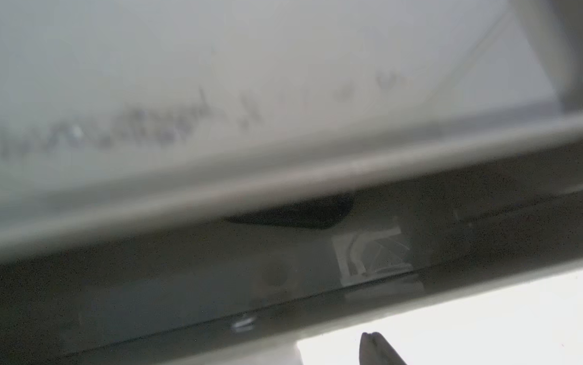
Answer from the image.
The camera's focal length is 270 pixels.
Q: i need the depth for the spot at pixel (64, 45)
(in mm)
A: 56 mm
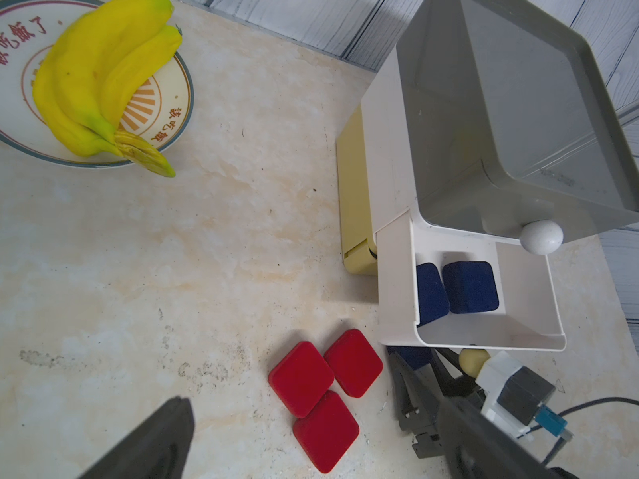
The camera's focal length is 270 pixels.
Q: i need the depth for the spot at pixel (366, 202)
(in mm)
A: 320 mm
